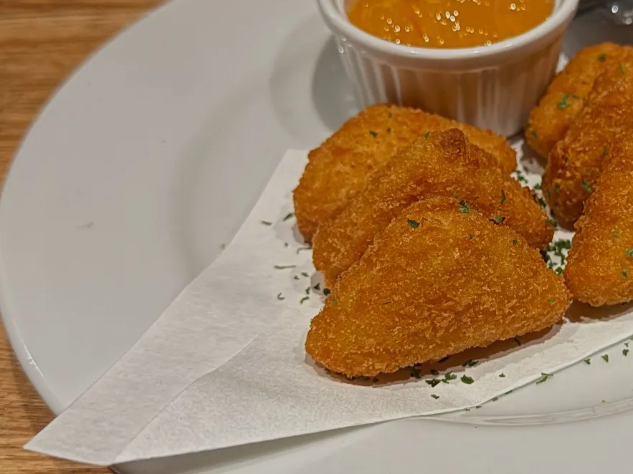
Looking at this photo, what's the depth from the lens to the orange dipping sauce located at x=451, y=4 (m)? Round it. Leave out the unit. 0.41
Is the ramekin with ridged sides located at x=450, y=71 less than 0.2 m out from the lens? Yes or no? No
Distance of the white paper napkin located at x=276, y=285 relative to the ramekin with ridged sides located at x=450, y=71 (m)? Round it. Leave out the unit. 0.08
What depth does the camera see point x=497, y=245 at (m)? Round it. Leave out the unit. 0.35
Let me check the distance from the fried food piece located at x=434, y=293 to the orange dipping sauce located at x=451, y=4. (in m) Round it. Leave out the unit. 0.10
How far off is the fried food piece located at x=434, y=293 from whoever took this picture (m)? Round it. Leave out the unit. 0.34
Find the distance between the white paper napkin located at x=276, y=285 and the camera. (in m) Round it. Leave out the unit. 0.36
